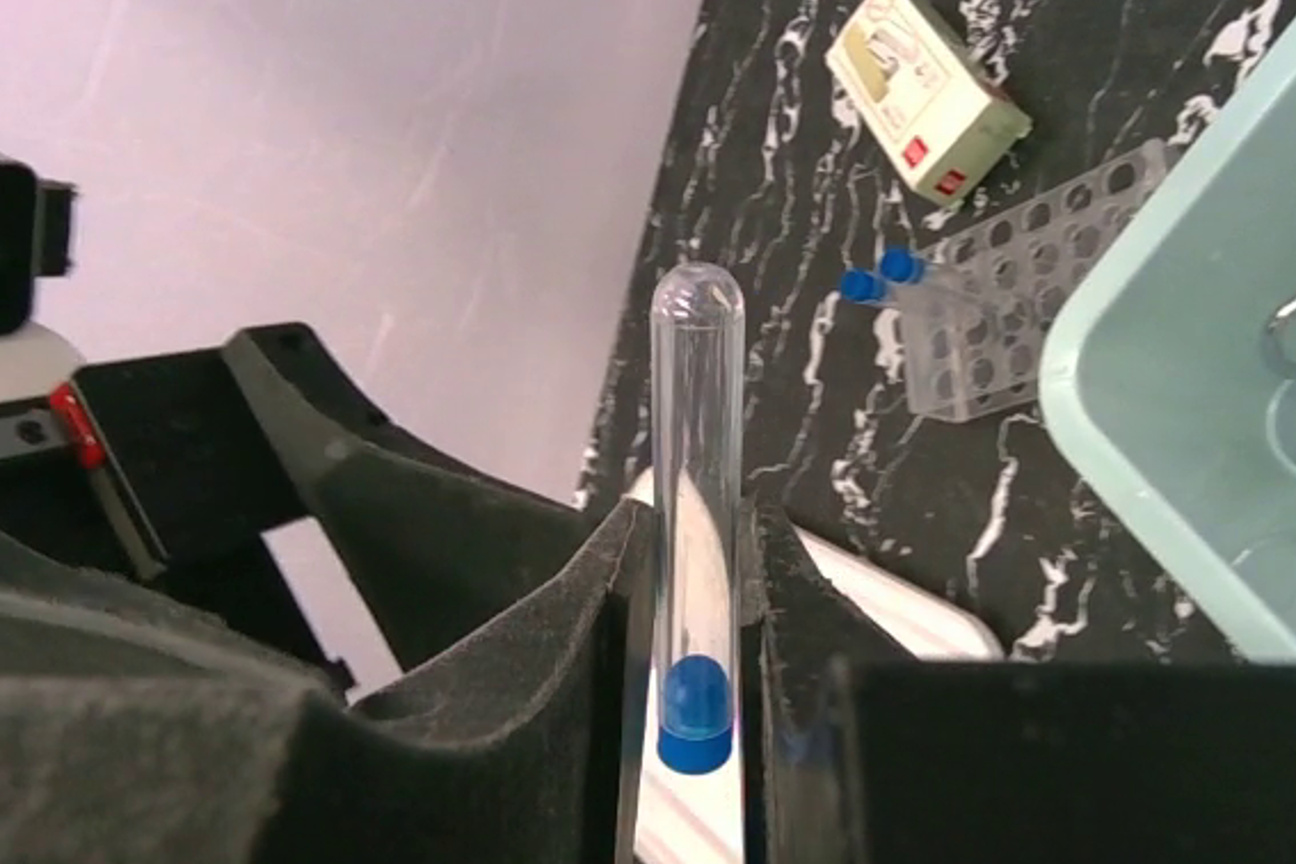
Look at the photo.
Prompt: If you ran a tape measure from the lens to each object, which of the thin blue-capped tube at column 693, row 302 or the blue cap at column 904, row 268 would give the smaller reading?
Response: the thin blue-capped tube

Prompt: Would pulling the blue cap at column 904, row 268 toward the thin blue-capped tube mean dragging it to the left in the image?
Response: yes

Prompt: Nudge the blue cap at column 904, row 268 a little leftward in the picture: are the thin blue-capped tube and the blue cap at column 904, row 268 then further apart or closer together?
Response: closer together

Prompt: Assuming they are the same real size, which would fill less of this camera's frame, the blue cap at column 904, row 268 or the thin blue-capped tube?
Response: the blue cap

Prompt: If the picture stays fixed, which way must the frame move to put the small box at column 942, row 120 in the centre, left or right?
Response: right

